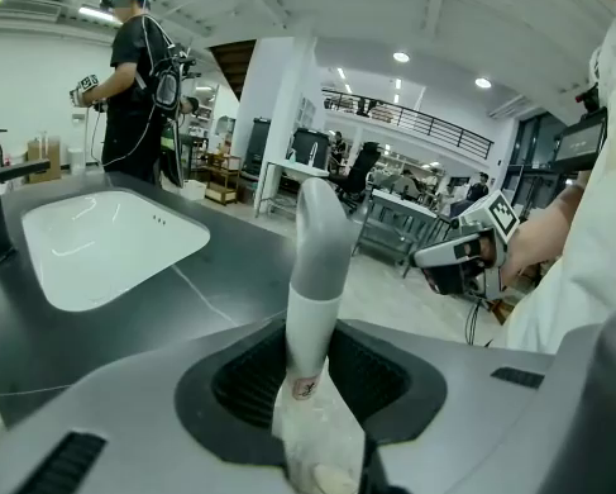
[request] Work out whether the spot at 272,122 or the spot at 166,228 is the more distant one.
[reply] The spot at 272,122.
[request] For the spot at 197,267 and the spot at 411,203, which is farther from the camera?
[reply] I think the spot at 411,203.
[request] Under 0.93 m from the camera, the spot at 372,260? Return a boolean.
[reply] False
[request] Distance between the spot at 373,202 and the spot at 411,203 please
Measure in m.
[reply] Around 0.55 m.
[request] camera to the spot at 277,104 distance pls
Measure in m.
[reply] 2.05 m or so.
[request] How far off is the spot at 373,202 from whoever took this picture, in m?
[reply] 1.91 m, roughly.
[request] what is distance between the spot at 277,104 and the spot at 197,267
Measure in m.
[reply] About 2.59 m, straight-line.
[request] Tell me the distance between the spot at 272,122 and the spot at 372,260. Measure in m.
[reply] It's about 2.16 m.
